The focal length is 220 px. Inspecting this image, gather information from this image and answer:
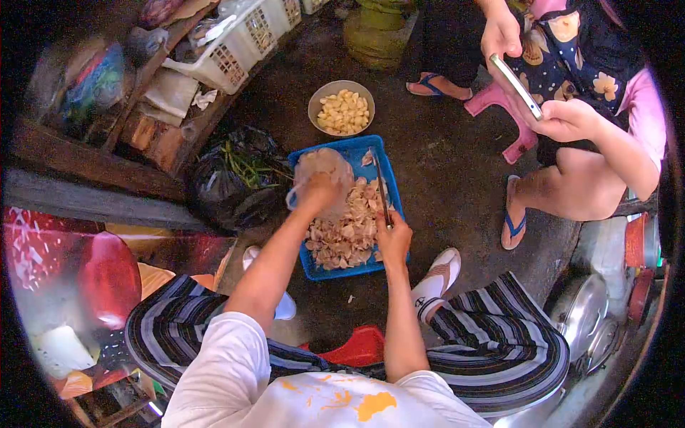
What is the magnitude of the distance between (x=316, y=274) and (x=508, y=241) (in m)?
0.62

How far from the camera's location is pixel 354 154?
61.9 cm

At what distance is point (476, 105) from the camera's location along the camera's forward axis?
1.990ft

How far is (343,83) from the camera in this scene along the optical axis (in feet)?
1.95

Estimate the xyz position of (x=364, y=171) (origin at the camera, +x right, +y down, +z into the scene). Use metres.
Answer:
(0.070, -0.106, 0.628)

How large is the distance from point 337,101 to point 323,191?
348mm

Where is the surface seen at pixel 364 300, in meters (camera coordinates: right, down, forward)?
(0.068, 0.263, 0.590)

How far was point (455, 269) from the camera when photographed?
0.56 metres

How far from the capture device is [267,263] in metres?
0.31

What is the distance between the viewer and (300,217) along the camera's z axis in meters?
0.37

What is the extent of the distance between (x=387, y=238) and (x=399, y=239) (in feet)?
0.08

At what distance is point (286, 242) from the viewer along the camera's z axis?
0.34 m

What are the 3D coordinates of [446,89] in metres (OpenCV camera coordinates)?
(0.372, -0.416, 0.620)

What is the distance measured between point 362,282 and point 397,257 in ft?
0.81

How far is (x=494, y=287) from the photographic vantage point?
12.89 inches

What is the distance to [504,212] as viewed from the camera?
576mm
